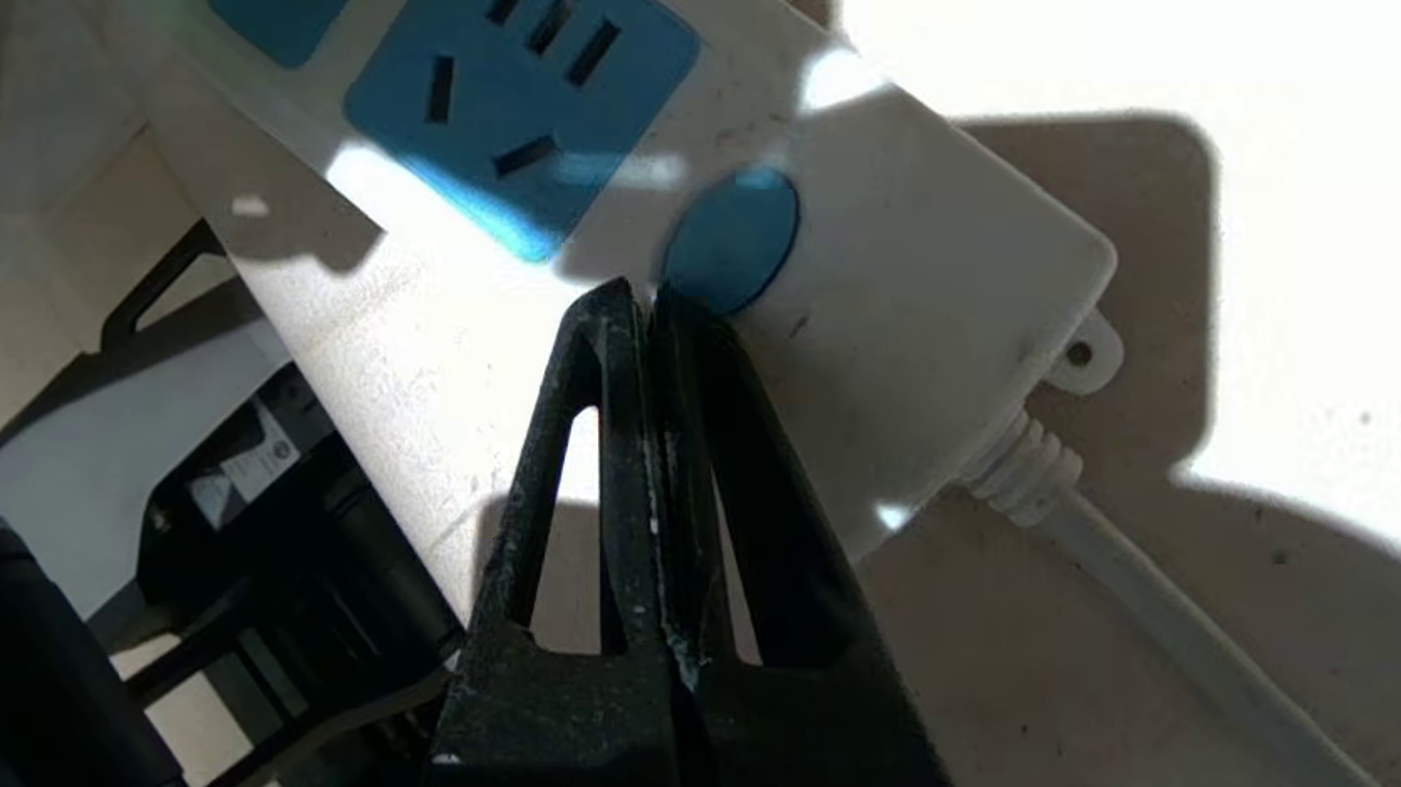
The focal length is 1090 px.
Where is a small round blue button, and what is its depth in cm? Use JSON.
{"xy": [729, 243], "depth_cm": 12.9}
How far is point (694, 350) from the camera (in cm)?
11.9
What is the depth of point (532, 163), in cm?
13.7
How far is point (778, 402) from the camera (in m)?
0.13
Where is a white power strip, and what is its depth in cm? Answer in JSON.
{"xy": [924, 307], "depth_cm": 12.3}
